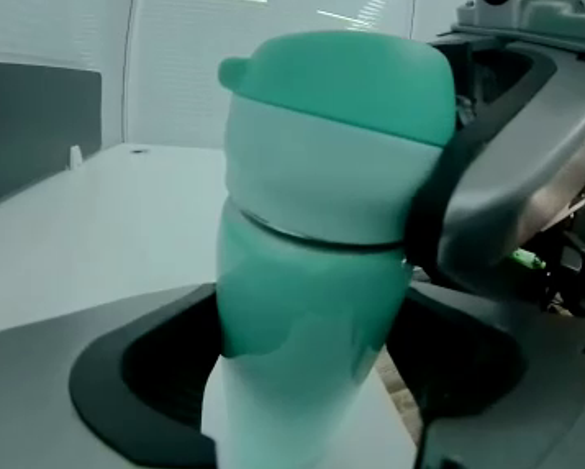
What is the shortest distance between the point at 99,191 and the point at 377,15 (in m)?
1.164

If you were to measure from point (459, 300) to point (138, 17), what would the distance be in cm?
115.0

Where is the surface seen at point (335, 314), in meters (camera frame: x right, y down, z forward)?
(0.010, 0.020, 0.063)

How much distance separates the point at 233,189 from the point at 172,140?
99.9 centimetres

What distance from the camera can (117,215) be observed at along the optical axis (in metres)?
0.388

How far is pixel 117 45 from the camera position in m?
0.595

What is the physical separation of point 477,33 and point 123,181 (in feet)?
2.159

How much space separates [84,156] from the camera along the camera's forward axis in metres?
0.563

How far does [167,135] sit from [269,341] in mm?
1014

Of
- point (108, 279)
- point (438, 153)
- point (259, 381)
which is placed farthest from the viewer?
point (108, 279)

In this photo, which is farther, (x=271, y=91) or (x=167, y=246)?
(x=167, y=246)

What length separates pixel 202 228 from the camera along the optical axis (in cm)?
40.5

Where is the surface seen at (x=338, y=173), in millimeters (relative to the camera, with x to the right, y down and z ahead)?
(9, -11, 45)

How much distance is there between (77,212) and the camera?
1.211 feet

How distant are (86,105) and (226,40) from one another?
544 mm

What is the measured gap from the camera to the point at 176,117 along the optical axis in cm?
83.5

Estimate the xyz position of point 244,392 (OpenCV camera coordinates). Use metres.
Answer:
(-0.020, 0.067, 0.101)

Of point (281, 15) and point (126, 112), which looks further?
point (126, 112)

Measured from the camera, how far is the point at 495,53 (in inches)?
2.77

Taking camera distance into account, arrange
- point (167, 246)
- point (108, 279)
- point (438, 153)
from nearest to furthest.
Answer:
point (438, 153)
point (108, 279)
point (167, 246)

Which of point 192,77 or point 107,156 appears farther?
point 192,77

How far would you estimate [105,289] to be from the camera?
25.4cm

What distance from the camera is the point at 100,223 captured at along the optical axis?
0.358 m
